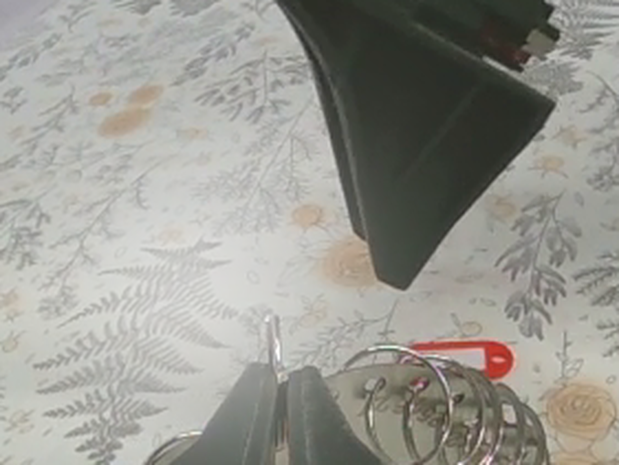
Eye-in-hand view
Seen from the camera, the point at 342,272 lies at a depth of 43 centimetres.
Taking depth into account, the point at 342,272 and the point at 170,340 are 9 centimetres apart.
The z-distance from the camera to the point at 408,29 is 24 centimetres.
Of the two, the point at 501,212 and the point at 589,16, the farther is the point at 589,16.
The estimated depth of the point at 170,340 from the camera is 42 centimetres.
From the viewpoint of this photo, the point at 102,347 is 42 centimetres away.
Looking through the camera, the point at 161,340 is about 42 centimetres away.
